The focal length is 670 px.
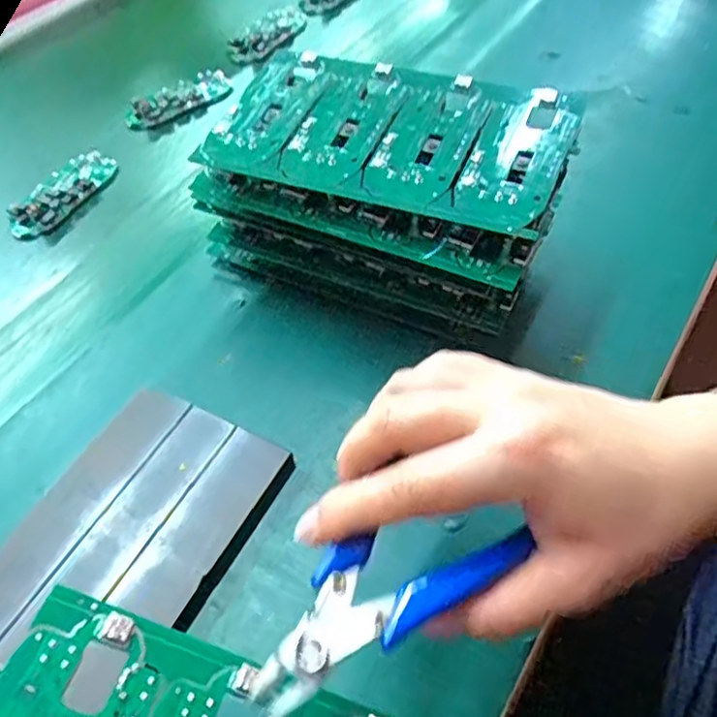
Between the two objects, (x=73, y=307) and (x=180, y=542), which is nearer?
(x=180, y=542)

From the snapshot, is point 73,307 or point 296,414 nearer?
point 296,414

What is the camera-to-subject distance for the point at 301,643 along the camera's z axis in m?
0.21

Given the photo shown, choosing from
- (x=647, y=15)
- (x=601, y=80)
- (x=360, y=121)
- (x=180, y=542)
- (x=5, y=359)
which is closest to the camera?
(x=180, y=542)

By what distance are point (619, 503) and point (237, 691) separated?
0.14 meters

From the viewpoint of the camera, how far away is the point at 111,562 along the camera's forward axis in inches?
12.45

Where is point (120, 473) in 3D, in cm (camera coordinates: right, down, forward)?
(-12.2, 5.9, 34.6)

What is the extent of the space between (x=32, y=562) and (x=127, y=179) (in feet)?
1.03

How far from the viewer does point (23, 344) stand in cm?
42.3

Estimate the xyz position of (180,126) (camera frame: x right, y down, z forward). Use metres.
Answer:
(-0.149, -0.194, 0.564)

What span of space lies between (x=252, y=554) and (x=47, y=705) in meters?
0.13

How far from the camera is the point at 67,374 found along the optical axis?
0.40 m

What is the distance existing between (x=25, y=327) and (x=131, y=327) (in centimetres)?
7.4

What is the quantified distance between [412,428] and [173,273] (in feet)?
0.87

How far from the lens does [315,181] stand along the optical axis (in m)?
0.34

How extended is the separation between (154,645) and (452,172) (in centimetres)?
25.0

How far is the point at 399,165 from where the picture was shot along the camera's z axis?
34.4 centimetres

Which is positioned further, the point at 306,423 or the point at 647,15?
the point at 647,15

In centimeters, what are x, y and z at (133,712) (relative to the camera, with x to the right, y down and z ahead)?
(-7.2, 11.3, 21.5)

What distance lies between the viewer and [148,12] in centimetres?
74.1

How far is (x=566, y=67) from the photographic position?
58.8cm

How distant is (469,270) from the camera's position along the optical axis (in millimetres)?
335

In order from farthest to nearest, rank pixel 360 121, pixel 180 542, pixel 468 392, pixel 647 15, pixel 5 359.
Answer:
pixel 647 15 > pixel 5 359 > pixel 360 121 > pixel 180 542 > pixel 468 392
